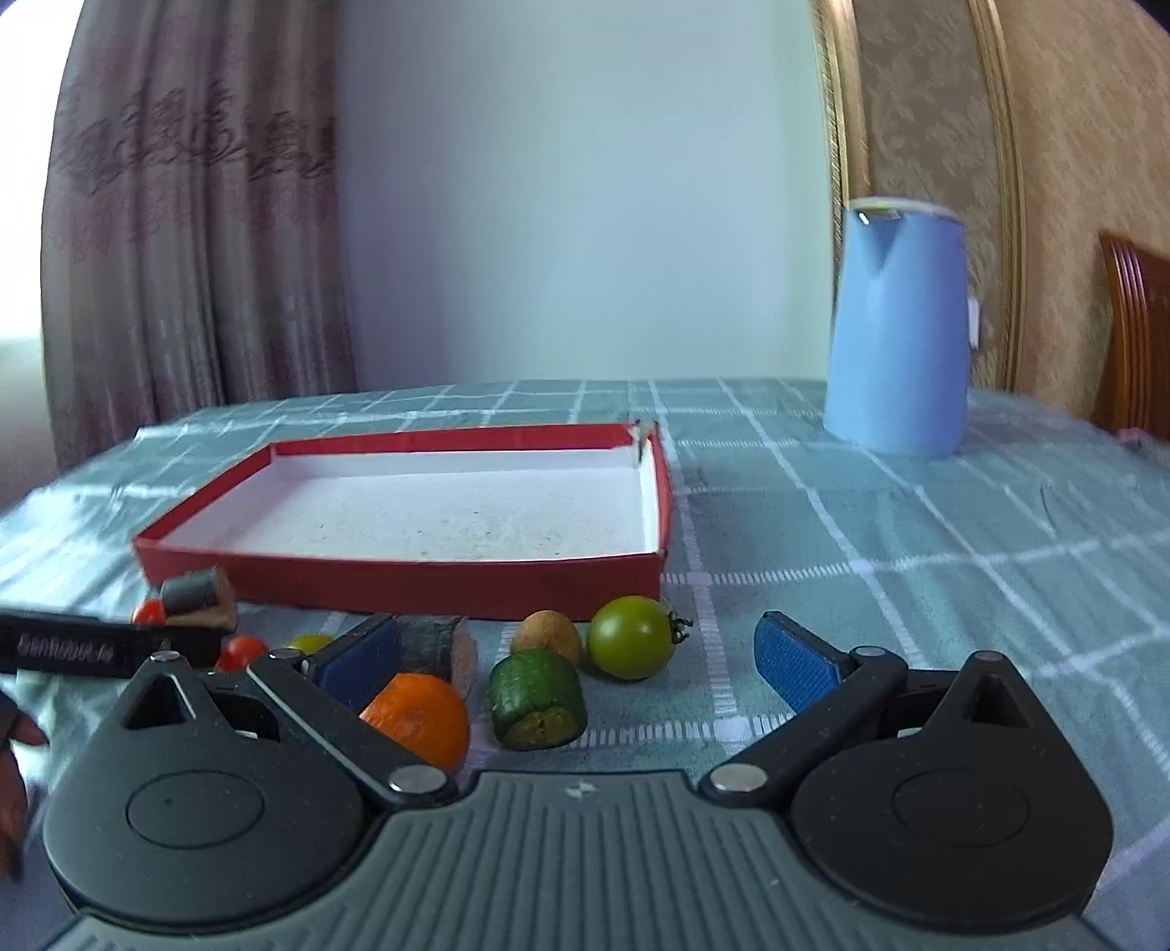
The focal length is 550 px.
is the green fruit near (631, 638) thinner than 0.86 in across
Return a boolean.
false
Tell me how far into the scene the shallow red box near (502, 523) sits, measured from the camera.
roughly 13.4 in
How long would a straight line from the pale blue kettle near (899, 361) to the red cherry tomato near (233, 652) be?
roughly 20.3 in
